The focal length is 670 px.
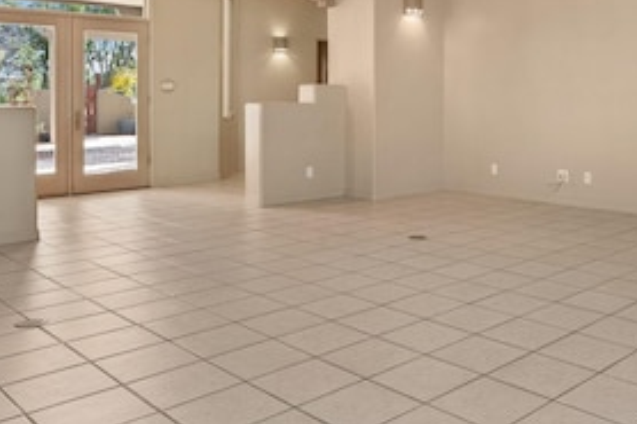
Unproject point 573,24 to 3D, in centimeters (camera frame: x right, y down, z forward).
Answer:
(269, -198, 658)

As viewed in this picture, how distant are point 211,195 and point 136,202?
83 centimetres

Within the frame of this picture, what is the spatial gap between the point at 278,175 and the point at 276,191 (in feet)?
0.58

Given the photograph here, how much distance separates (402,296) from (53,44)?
615 cm

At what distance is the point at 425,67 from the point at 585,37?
210 cm

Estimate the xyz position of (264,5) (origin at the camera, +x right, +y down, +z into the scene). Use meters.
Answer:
(-0.79, -3.15, 10.28)

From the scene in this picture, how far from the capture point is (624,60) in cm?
617

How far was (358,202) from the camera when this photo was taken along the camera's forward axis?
7.71m

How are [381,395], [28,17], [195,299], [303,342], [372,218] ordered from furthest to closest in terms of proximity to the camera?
[28,17]
[372,218]
[195,299]
[303,342]
[381,395]

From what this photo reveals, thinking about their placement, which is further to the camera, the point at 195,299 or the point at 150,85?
the point at 150,85

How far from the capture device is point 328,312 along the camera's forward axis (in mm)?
3969

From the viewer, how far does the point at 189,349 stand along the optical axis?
3.56 meters

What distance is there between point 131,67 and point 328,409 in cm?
719

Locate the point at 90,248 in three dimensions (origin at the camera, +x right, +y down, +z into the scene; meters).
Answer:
(-1.73, 0.24, 5.97)

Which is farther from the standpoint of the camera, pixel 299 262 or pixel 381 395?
pixel 299 262

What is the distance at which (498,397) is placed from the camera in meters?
2.76

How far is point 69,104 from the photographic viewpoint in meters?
8.74

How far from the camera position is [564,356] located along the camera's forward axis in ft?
10.2

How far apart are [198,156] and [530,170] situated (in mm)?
4682

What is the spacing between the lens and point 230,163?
34.5ft

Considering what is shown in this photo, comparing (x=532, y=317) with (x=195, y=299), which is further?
(x=195, y=299)

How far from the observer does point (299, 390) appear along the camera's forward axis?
2.99 metres

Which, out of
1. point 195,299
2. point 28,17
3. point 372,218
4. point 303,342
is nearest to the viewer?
point 303,342
